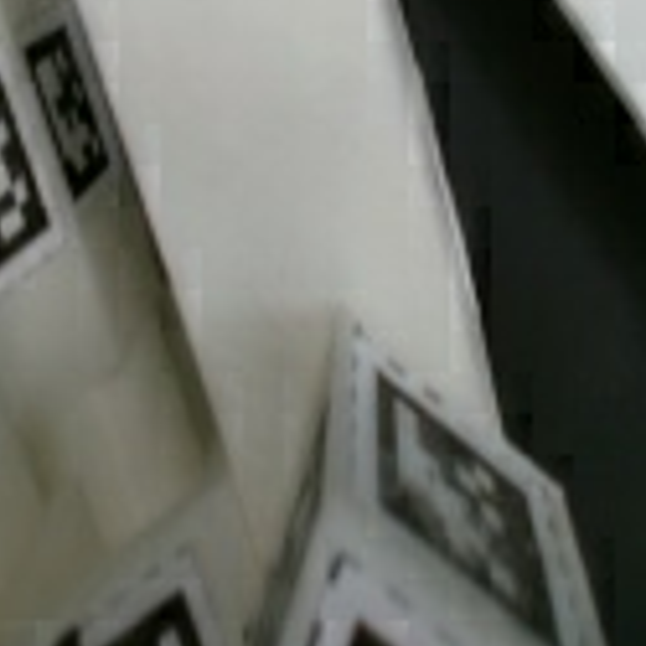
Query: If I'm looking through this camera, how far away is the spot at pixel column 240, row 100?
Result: Approximately 0.095 m.
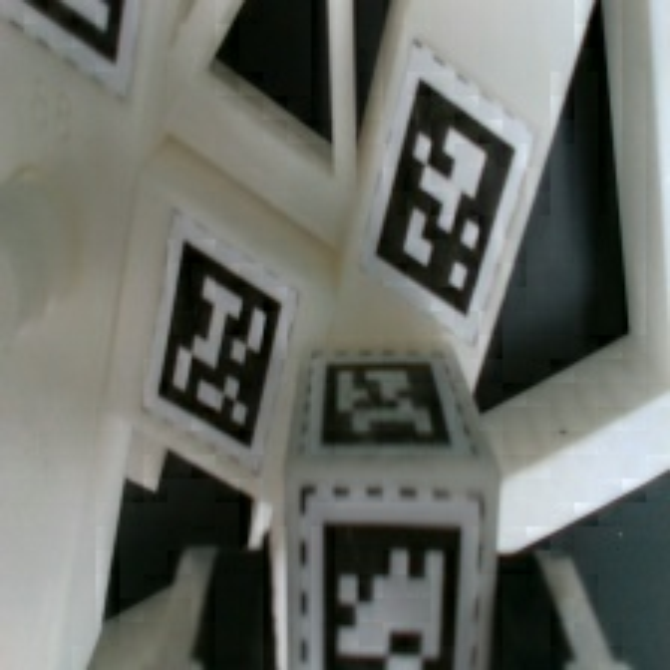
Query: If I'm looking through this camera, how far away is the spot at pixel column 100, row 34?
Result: Approximately 0.089 m.
